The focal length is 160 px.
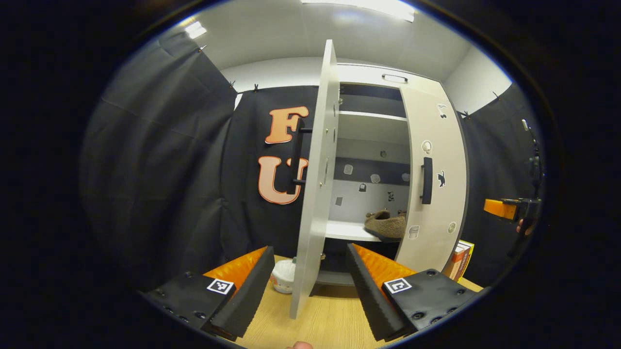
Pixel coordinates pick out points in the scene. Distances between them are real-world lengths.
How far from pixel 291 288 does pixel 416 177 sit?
67.4cm

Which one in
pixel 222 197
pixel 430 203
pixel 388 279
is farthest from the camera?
pixel 222 197

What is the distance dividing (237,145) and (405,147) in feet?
3.409

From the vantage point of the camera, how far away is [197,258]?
1.989 feet

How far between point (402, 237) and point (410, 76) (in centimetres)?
77.5

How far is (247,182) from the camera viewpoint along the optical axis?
97.6 cm

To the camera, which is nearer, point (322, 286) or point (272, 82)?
point (322, 286)

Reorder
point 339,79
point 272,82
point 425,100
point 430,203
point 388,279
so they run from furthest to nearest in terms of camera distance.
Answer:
point 272,82 > point 339,79 > point 425,100 > point 430,203 > point 388,279

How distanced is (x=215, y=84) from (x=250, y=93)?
0.399 metres

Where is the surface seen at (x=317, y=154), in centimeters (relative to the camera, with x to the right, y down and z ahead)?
(1.1, -3.6, 21.5)

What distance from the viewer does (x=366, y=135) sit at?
2.294 ft

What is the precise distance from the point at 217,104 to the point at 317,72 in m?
0.960

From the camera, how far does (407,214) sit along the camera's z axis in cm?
37.6

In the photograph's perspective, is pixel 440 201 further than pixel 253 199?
No

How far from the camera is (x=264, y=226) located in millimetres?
944

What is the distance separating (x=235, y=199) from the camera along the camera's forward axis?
0.935 meters

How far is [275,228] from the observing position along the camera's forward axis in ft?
3.037

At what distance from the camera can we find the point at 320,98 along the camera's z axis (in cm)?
23.0

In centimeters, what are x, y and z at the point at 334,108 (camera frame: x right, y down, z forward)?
(6.3, -20.0, 35.7)

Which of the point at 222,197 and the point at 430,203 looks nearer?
the point at 430,203

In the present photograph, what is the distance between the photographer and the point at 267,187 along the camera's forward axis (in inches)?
36.65

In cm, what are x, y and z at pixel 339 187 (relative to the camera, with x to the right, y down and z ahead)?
(14.6, 5.9, 75.9)

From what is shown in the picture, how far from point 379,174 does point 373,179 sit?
0.044 meters
